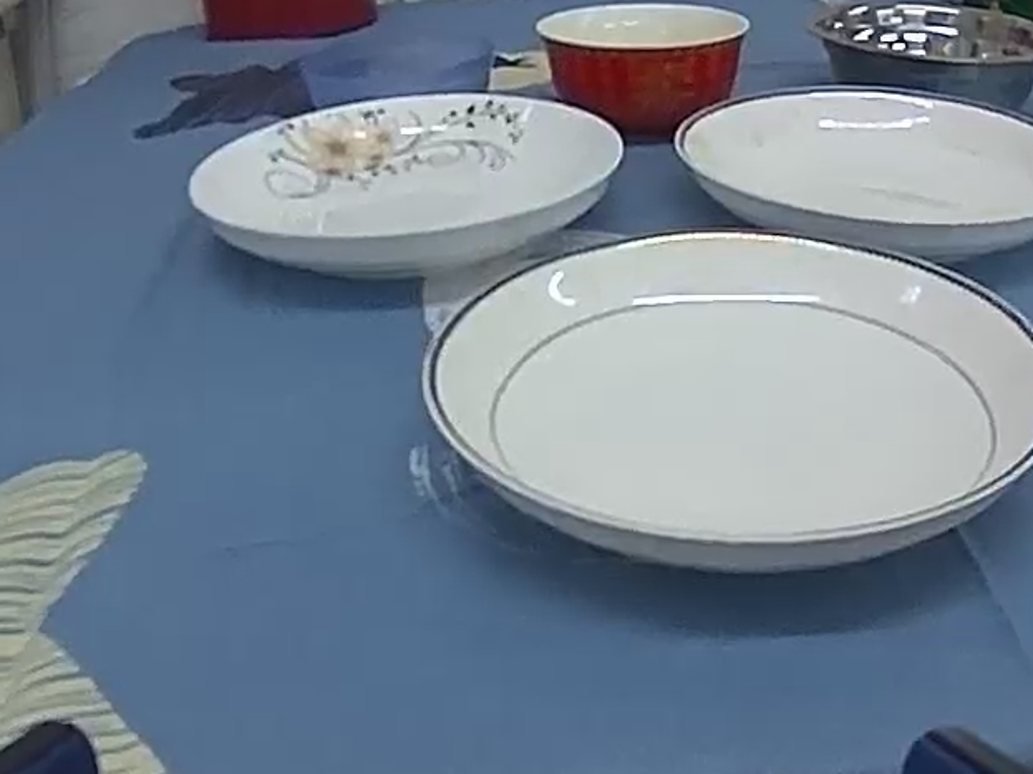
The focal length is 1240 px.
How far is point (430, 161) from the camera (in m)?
0.561
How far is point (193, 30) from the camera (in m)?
0.968
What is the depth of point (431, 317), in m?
0.436
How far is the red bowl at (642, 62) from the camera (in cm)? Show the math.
Actual size: about 9.1 cm
Edges: (549, 72), (738, 72)
Apparent size = 738 - 549 = 189 px
Distance = focal length * actual size / apparent size = 1240 * 9.1 / 189 = 59.7 cm
